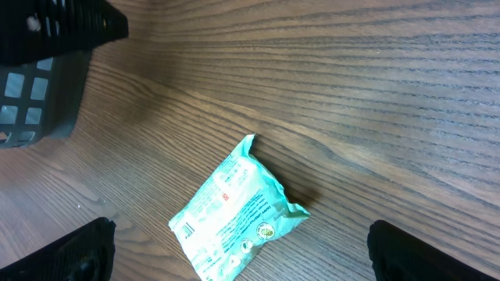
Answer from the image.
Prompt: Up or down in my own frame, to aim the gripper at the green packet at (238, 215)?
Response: down

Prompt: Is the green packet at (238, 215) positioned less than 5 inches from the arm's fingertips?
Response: yes

